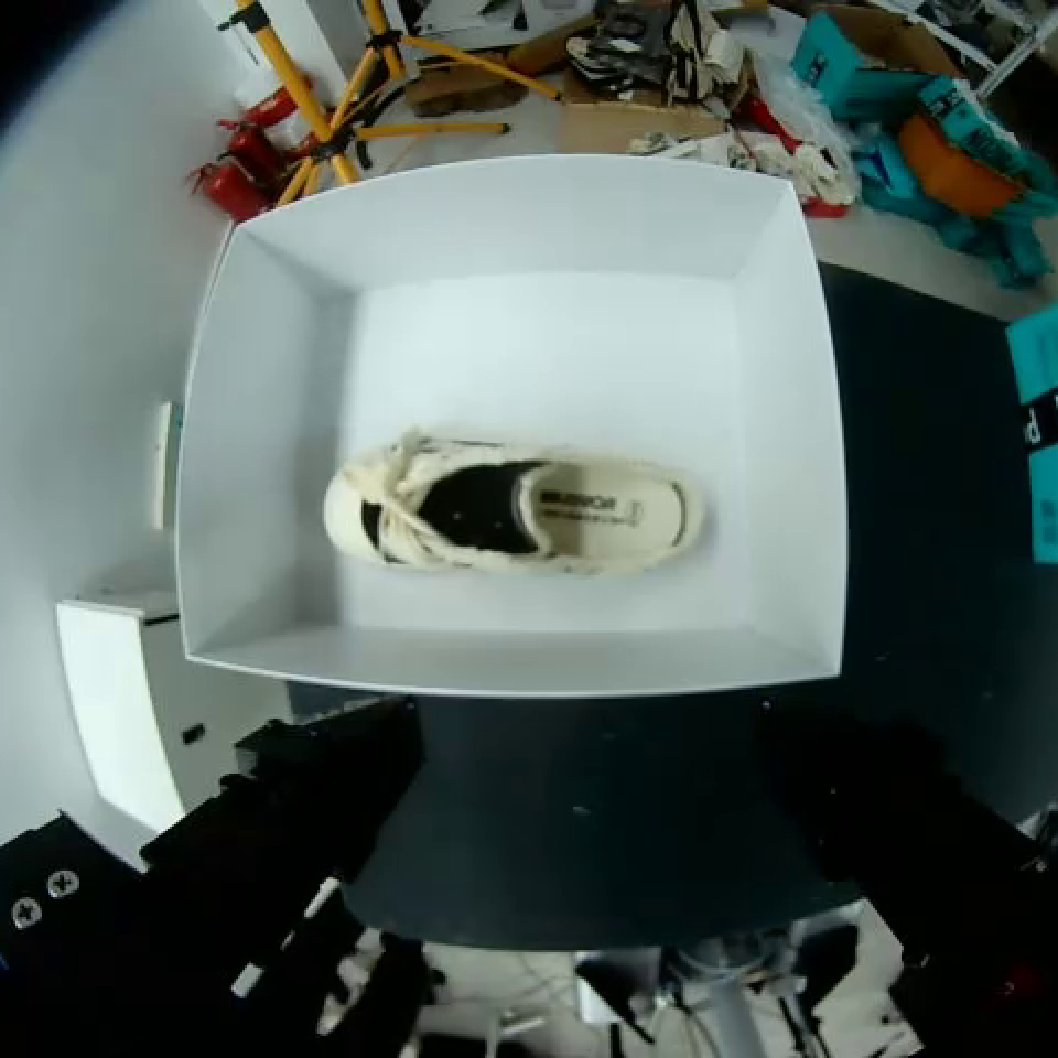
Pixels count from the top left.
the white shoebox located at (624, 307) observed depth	34 centimeters
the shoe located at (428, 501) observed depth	28 centimeters
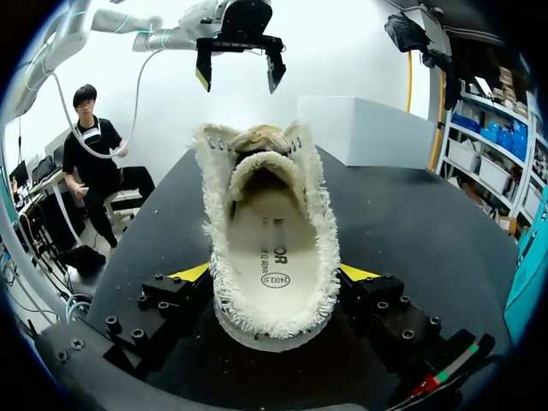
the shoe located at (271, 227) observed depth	14 centimeters
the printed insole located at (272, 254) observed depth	12 centimeters
